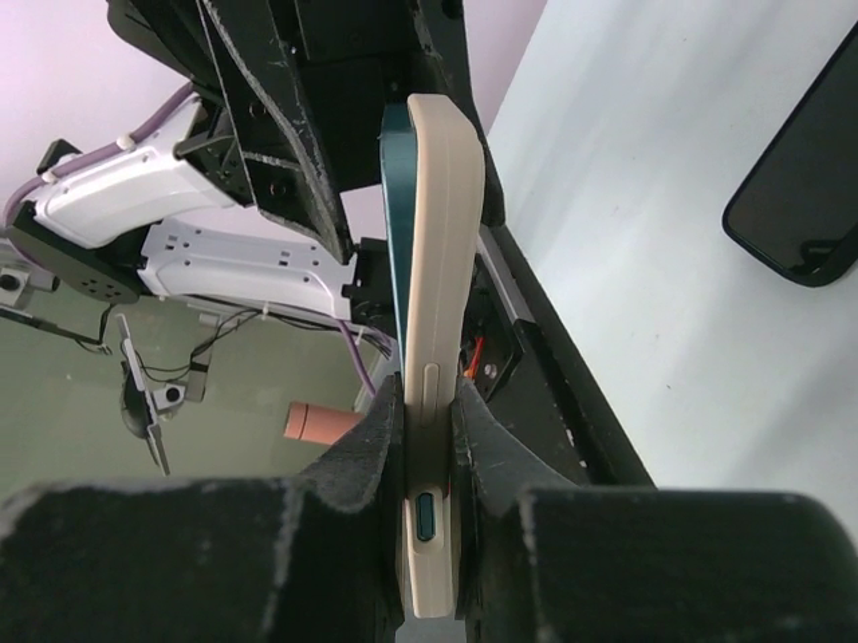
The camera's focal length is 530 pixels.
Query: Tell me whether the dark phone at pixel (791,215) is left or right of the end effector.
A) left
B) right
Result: B
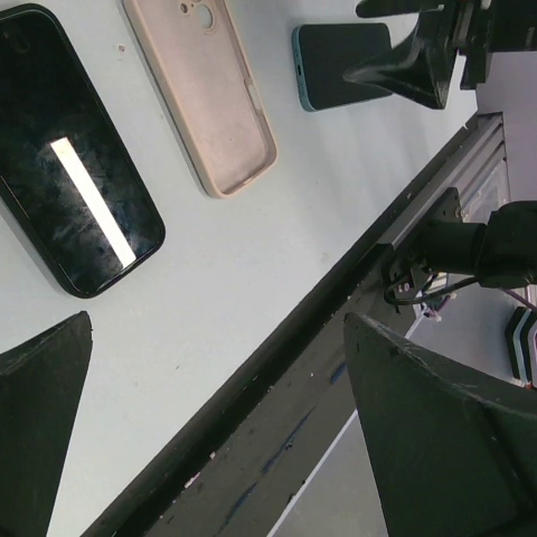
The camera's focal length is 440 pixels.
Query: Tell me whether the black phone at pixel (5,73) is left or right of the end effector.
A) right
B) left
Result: B
